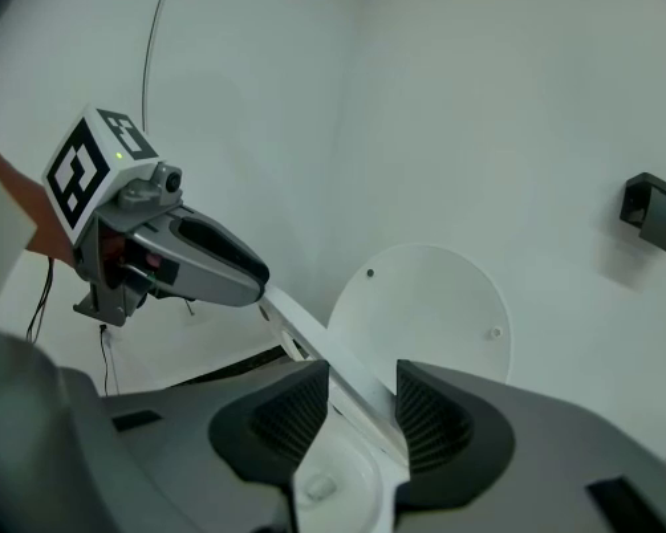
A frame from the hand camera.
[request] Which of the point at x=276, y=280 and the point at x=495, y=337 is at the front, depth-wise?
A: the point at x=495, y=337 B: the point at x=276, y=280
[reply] A
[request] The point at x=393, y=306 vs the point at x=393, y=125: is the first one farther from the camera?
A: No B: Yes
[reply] A
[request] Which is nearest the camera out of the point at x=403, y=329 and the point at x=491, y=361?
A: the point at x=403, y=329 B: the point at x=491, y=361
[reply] B
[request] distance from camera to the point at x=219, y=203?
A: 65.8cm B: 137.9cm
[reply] A
